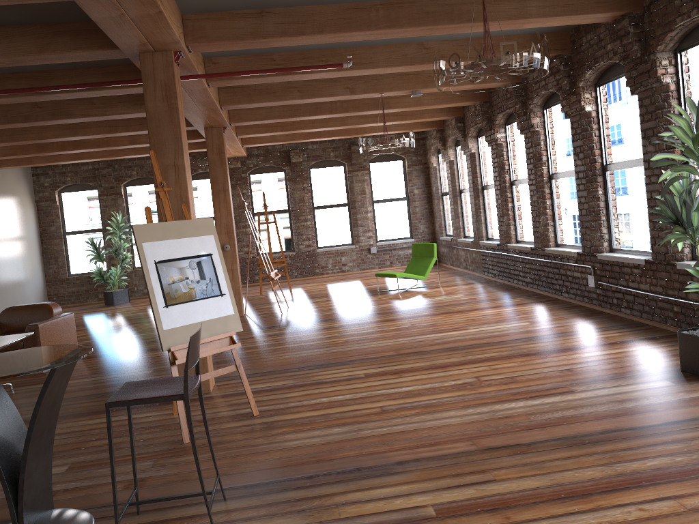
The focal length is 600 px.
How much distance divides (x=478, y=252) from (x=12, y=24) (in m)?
8.83

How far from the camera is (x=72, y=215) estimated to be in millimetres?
14316

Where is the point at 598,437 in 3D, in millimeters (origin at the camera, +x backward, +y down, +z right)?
(-3607, 1211, 1488)

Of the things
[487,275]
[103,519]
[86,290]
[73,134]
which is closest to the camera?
[103,519]

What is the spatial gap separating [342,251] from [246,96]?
7047 mm

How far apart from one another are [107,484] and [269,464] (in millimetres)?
982

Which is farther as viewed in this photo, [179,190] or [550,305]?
[550,305]

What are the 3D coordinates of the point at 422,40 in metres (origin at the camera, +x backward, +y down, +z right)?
(-7.03, -2.25, 0.85)

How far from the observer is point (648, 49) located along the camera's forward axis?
5805mm

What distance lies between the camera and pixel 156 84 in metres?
5.34

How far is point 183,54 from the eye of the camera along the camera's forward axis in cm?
551

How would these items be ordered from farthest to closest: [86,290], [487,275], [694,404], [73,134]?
[86,290]
[487,275]
[73,134]
[694,404]

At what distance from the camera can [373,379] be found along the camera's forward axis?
534 cm

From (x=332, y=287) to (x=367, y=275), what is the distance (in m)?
1.71

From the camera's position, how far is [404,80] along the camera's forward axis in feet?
28.0

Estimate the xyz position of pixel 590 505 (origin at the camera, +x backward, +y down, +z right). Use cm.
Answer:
(-284, 127, 113)

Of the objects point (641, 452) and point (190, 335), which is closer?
point (641, 452)

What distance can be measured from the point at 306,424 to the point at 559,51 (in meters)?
5.40

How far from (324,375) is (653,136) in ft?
13.0

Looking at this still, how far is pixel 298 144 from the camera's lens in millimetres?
14625

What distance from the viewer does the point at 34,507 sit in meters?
3.02

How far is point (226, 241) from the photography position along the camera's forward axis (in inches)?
385
